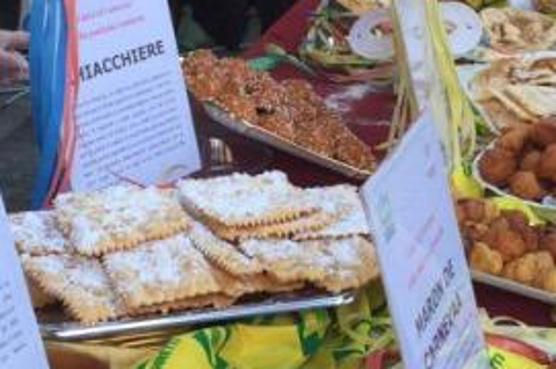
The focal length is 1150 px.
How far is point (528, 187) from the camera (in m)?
2.031
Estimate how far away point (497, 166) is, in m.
2.094
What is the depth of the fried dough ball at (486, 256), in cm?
170.2
